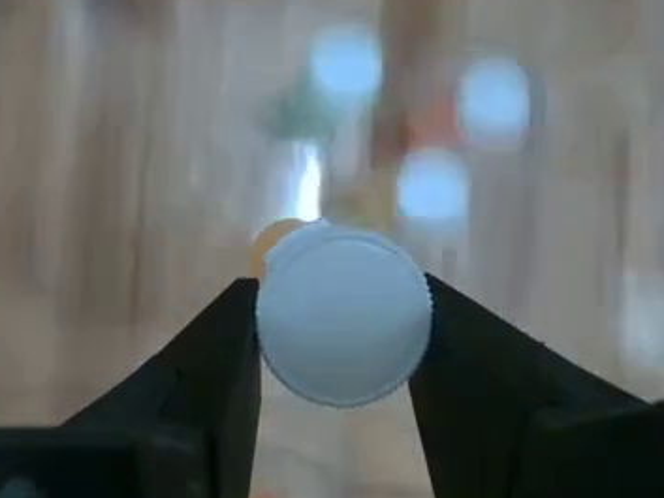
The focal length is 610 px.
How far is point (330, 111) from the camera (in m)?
0.28
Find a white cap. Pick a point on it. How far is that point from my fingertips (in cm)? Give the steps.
Where the fingertips would meet: pixel (309, 300), depth: about 10.9 cm
White cap: pixel (345, 294), depth: about 9.3 cm
Forward = object depth - fingertip depth = 9.3 - 10.9 = -1.6 cm
Right of the fingertips: about 0.4 cm
Down from the fingertips: about -0.4 cm
Distance = sqrt(forward^2 + right^2 + down^2) = sqrt((-1.6)^2 + 0.4^2 + (-0.4)^2) = 1.7 cm
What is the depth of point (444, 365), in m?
0.08
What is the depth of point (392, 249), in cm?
9.4
